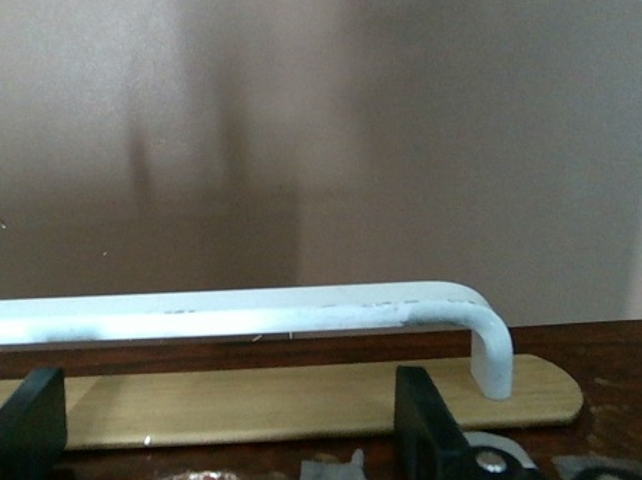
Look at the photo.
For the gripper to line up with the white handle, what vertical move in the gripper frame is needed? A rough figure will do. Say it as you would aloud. Up by three centimetres.
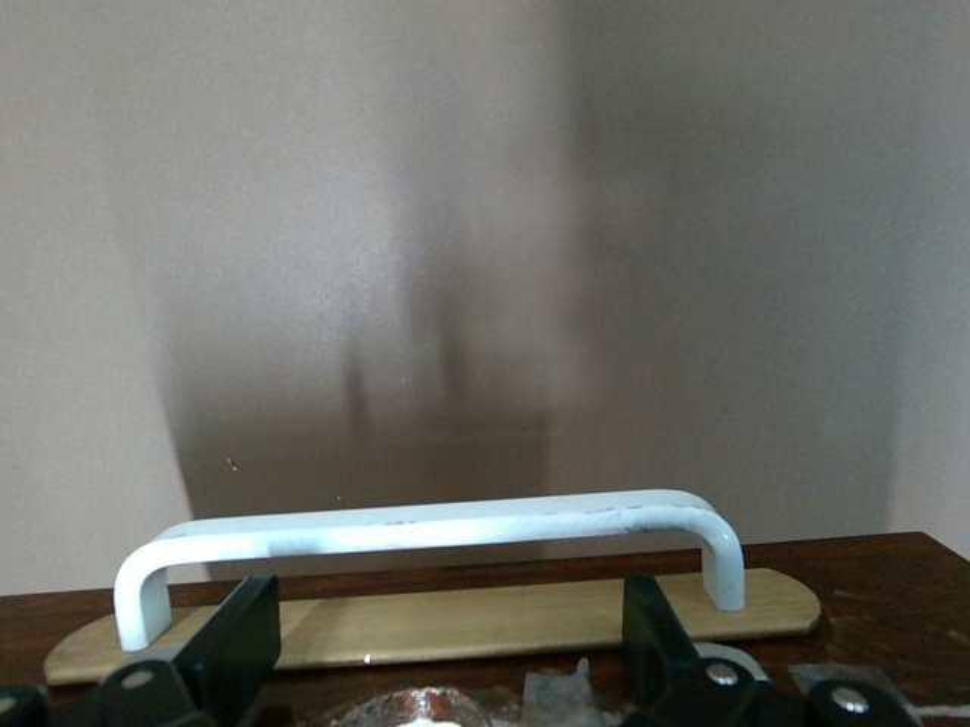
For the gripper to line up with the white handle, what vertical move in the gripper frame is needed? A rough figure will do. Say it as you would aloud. Up by three centimetres.
